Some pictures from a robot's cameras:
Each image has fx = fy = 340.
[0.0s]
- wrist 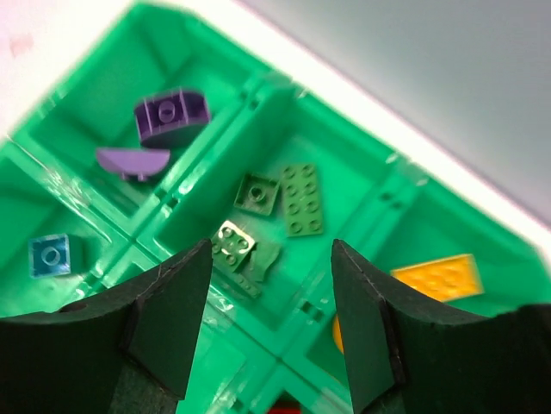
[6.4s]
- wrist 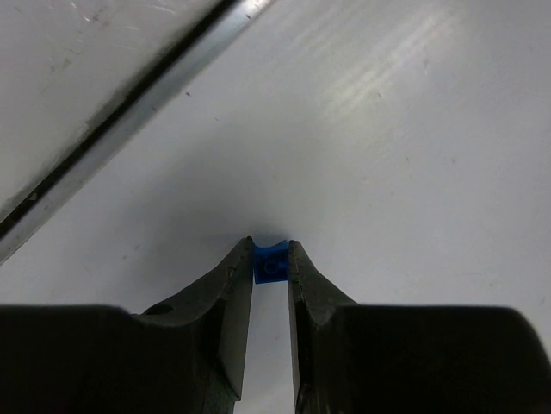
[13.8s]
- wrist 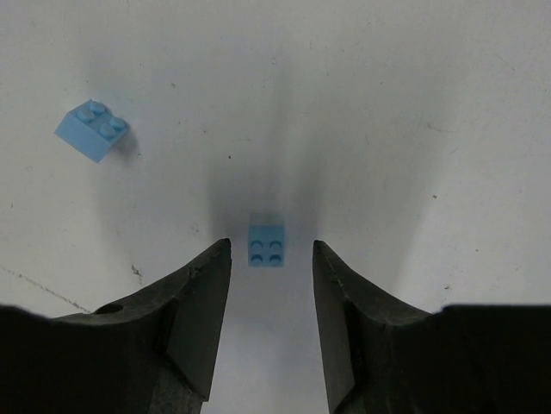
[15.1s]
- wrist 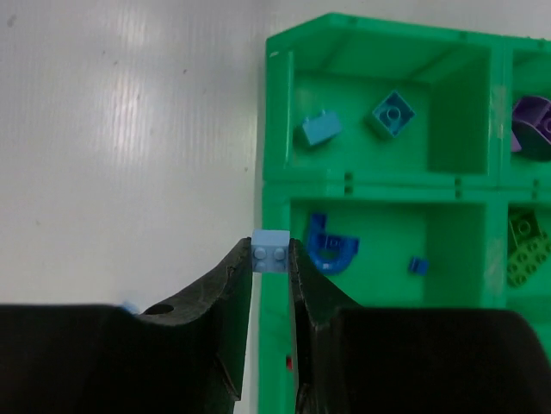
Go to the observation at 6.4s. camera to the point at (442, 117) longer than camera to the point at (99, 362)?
Yes

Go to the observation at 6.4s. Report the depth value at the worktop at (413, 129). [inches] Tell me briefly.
Depth: 5.5 inches.

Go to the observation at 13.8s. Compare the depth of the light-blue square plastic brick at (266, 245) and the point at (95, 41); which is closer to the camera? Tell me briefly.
the point at (95, 41)

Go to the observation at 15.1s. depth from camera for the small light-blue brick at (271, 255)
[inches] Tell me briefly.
It's roughly 5.4 inches from the lens.

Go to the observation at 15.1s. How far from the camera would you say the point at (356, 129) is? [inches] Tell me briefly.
Approximately 12.7 inches.

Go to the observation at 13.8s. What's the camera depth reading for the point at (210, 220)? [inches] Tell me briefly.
Depth: 5.9 inches.

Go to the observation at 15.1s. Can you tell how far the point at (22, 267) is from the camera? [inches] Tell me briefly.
Somewhere near 10.9 inches.

